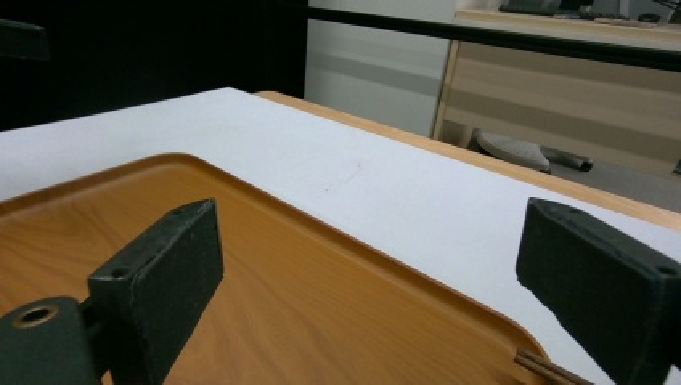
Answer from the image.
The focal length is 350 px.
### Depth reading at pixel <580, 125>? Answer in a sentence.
It's 120.4 cm away.

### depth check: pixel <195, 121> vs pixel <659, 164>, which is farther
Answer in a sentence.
Pixel <659, 164> is further away.

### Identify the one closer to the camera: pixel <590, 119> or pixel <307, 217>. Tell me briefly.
pixel <307, 217>

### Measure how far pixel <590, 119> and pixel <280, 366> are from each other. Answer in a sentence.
I get 137.5 cm.

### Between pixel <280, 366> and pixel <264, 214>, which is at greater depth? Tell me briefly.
Pixel <264, 214>, by depth.

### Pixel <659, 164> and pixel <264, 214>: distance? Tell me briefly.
Close to 137.0 cm.

